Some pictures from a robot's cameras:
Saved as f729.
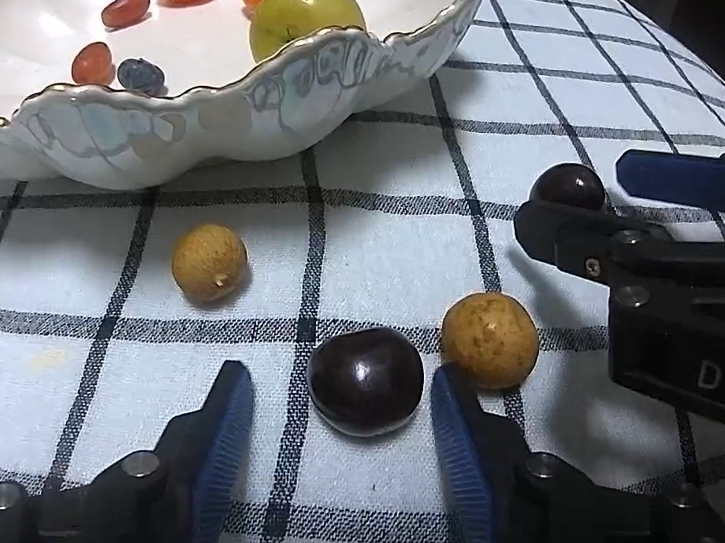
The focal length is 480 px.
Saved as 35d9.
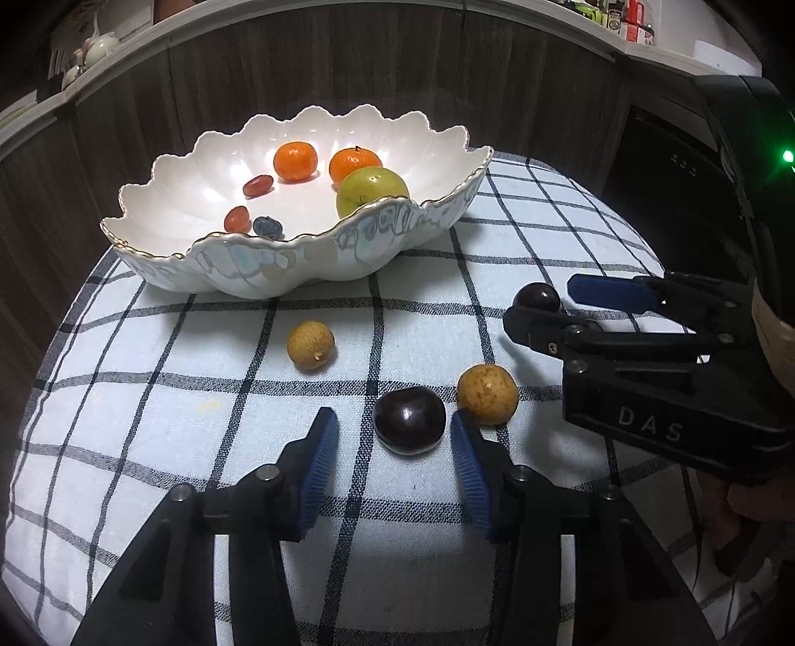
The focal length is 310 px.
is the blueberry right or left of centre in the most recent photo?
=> left
